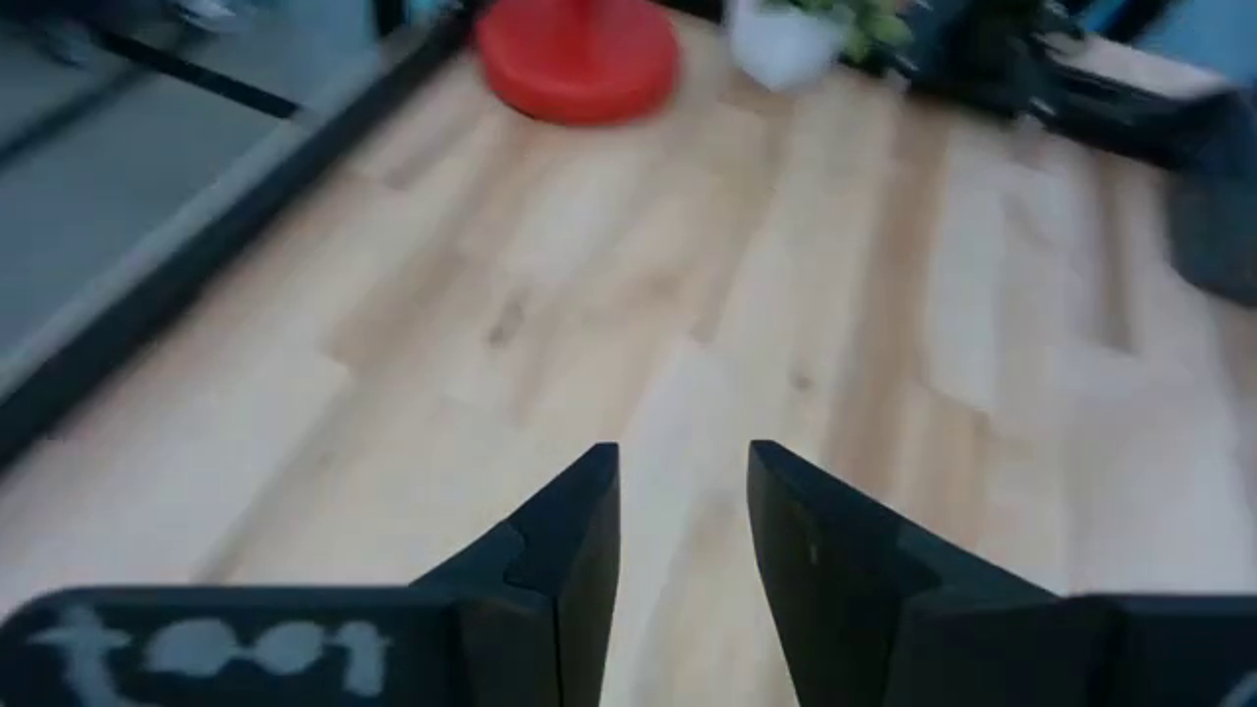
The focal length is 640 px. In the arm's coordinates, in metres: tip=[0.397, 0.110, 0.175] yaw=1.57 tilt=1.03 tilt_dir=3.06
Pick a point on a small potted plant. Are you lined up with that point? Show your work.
Small potted plant: at (792, 36)
Going straight down, the gripper lands at: (601, 690)
Error right in the picture ≈ 0.112 m
Error up in the picture ≈ 0.396 m
Picture right, in the arm's axes = (cos(yaw), sin(yaw)) = (cos(1.57), sin(1.57)) = (0.001, 1.000)
Picture up, in the arm's axes = (-sin(yaw), cos(yaw)) = (-1.000, 0.001)
Move = error right × picture right + error up × picture up = 0.112 × (0.001, 1.000) + 0.396 × (-1.000, 0.001) = (-0.396, 0.112) m
Goal = tip + move = (0.397, 0.110) + (-0.396, 0.112) = (0.001, 0.222) m
Distance to move = √((-0.396)² + 0.112²) = 0.412 m
Lined up (within 0.02 m)? 0.412 ≥ 0.02, so no
